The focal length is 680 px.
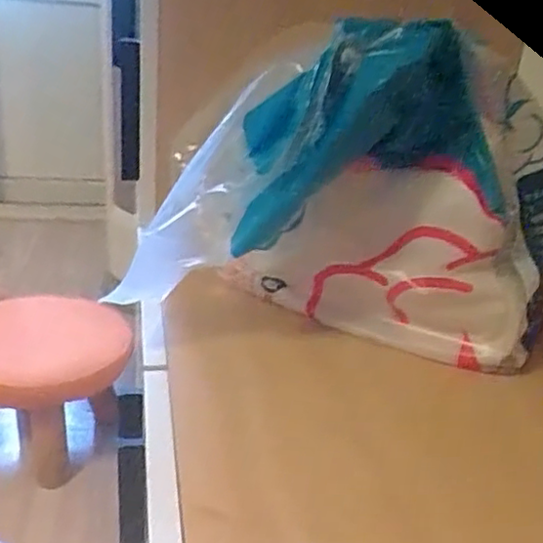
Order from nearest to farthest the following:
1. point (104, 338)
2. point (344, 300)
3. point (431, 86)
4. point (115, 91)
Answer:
point (431, 86)
point (344, 300)
point (104, 338)
point (115, 91)

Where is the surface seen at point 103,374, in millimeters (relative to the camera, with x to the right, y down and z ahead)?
(-249, 153, 1012)

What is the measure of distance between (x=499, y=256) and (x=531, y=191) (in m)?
0.059

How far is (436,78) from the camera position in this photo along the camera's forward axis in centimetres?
49.9

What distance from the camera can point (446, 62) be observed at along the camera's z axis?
494 millimetres

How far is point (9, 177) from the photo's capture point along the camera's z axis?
214.9cm

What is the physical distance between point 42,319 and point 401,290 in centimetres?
71.4

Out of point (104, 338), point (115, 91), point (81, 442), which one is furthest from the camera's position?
point (115, 91)

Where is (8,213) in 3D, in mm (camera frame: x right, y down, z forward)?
(-801, -177, 2104)

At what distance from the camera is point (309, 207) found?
63.0 cm

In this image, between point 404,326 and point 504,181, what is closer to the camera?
point 504,181

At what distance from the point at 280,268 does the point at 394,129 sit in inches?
7.33

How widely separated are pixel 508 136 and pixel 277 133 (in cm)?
18.2

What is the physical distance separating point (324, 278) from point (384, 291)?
58 millimetres

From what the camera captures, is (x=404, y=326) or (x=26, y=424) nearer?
(x=404, y=326)

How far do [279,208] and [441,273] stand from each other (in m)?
0.139

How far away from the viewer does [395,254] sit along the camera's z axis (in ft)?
1.861

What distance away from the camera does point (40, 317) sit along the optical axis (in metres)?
1.100

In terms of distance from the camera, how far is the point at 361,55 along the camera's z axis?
0.504m

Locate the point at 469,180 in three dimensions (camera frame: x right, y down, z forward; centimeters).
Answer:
(15.3, -7.0, 52.5)

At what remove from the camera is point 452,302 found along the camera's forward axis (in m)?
0.551

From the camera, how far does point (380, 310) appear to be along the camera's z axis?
23.40 inches

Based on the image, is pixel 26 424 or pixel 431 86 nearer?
pixel 431 86
